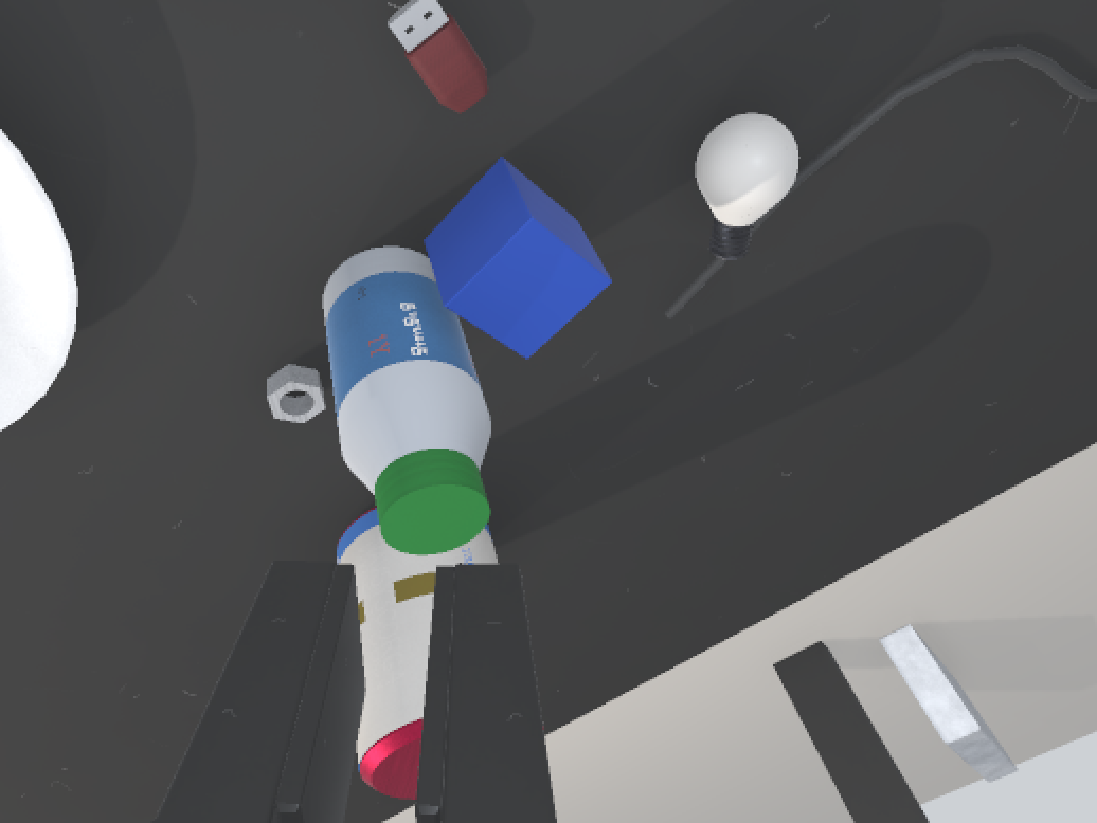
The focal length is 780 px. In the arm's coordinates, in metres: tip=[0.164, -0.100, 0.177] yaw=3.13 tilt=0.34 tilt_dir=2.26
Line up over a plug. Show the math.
Plug: pixel (439, 51)
Going straight down, the gripper lands at: (309, 70)
Offset right in the picture ≈ 0.035 m
Offset up in the picture ≈ 0.006 m
Picture right, in the arm's axes = (cos(yaw), sin(yaw)) = (cos(3.13), sin(3.13)) = (-1.000, 0.012)
Picture up, in the arm's axes = (-sin(yaw), cos(yaw)) = (-0.012, -1.000)
Move = offset right * picture right + offset up * picture up = 0.035 * (-1.000, 0.012) + 0.006 * (-0.012, -1.000) = (-0.035, -0.006) m
New position = tip + move = (0.164, -0.100) + (-0.035, -0.006) = (0.129, -0.106) m
Length of the move = sqrt((-0.035)^2 + (-0.006)^2) = 0.036 m
Lined up before the move (within 0.02 m)? 0.036 >= 0.02, so no
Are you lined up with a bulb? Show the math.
Bulb: pixel (744, 176)
Going straight down, the gripper lands at: (309, 70)
Offset right in the picture ≈ 0.126 m
Offset up in the picture ≈ -0.031 m
Picture right, in the arm's axes = (cos(yaw), sin(yaw)) = (cos(3.13), sin(3.13)) = (-1.000, 0.012)
Picture up, in the arm's axes = (-sin(yaw), cos(yaw)) = (-0.012, -1.000)
Move = offset right * picture right + offset up * picture up = 0.126 * (-1.000, 0.012) + (-0.031) * (-0.012, -1.000) = (-0.126, 0.033) m
New position = tip + move = (0.164, -0.100) + (-0.126, 0.033) = (0.038, -0.067) m
Length of the move = sqrt((-0.126)^2 + 0.033^2) = 0.130 m
Lined up (within 0.02 m)? 0.130 >= 0.02, so no
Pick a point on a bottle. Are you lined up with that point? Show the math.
Bottle: pixel (407, 400)
Going straight down, the gripper lands at: (309, 70)
Offset right in the picture ≈ 0.013 m
Offset up in the picture ≈ -0.062 m
Picture right, in the arm's axes = (cos(yaw), sin(yaw)) = (cos(3.13), sin(3.13)) = (-1.000, 0.012)
Picture up, in the arm's axes = (-sin(yaw), cos(yaw)) = (-0.012, -1.000)
Move = offset right * picture right + offset up * picture up = 0.013 * (-1.000, 0.012) + (-0.062) * (-0.012, -1.000) = (-0.012, 0.062) m
New position = tip + move = (0.164, -0.100) + (-0.012, 0.062) = (0.152, -0.038) m
Length of the move = sqrt((-0.012)^2 + 0.062^2) = 0.063 m
Lined up (within 0.02 m)? 0.063 >= 0.02, so no
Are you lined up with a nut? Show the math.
Nut: pixel (295, 405)
Going straight down, the gripper lands at: (309, 70)
Offset right in the picture ≈ -0.024 m
Offset up in the picture ≈ -0.122 m
Picture right, in the arm's axes = (cos(yaw), sin(yaw)) = (cos(3.13), sin(3.13)) = (-1.000, 0.012)
Picture up, in the arm's axes = (-sin(yaw), cos(yaw)) = (-0.012, -1.000)
Move = offset right * picture right + offset up * picture up = -0.024 * (-1.000, 0.012) + (-0.122) * (-0.012, -1.000) = (0.025, 0.122) m
New position = tip + move = (0.164, -0.100) + (0.025, 0.122) = (0.189, 0.022) m
Length of the move = sqrt(0.025^2 + 0.122^2) = 0.125 m
Lined up (within 0.02 m)? 0.125 >= 0.02, so no
